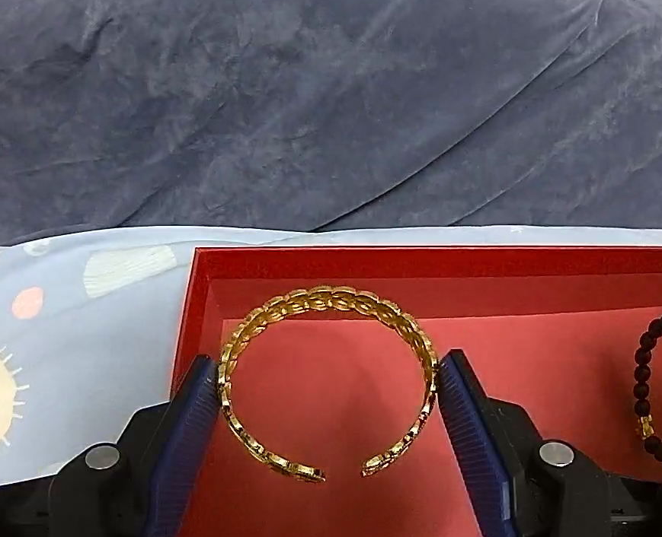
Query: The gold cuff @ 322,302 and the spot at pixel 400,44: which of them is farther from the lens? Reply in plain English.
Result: Of the gold cuff @ 322,302 and the spot at pixel 400,44, the more remote from the camera is the spot at pixel 400,44.
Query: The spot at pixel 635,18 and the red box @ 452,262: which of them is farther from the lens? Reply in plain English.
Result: Of the spot at pixel 635,18 and the red box @ 452,262, the more remote from the camera is the spot at pixel 635,18.
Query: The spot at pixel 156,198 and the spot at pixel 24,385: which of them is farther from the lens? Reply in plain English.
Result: Of the spot at pixel 156,198 and the spot at pixel 24,385, the more remote from the camera is the spot at pixel 156,198.
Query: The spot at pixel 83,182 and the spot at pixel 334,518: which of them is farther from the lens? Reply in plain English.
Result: Of the spot at pixel 83,182 and the spot at pixel 334,518, the more remote from the camera is the spot at pixel 83,182.
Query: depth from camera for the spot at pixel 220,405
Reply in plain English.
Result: In this image, the depth of the spot at pixel 220,405 is roughly 0.118m.
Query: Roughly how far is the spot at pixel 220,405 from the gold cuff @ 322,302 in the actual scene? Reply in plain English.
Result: The vector from the spot at pixel 220,405 to the gold cuff @ 322,302 has a length of 0.043m.
